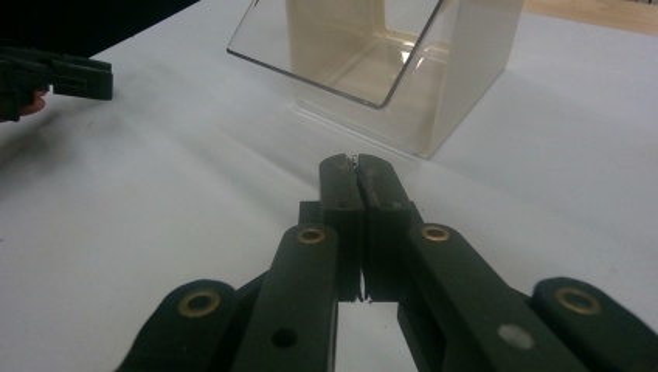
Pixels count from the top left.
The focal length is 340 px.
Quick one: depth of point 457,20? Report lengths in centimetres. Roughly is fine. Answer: 18 cm.
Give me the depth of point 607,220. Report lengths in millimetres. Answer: 190 mm.
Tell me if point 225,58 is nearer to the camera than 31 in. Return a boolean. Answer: True
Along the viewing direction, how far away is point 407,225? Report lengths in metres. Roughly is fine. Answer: 0.08 m.
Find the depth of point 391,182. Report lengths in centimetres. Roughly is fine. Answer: 10 cm.
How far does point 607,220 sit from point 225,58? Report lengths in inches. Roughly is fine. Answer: 15 in.
